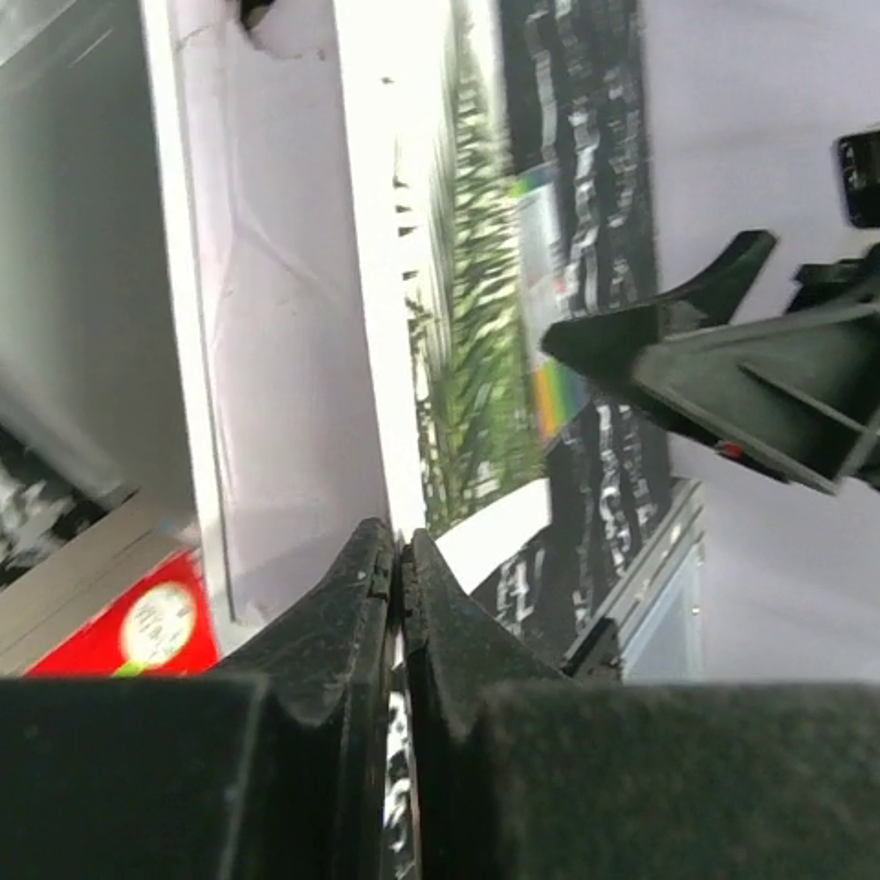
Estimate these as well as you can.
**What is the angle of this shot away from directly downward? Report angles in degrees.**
55

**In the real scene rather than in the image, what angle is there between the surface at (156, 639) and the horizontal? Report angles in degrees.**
3

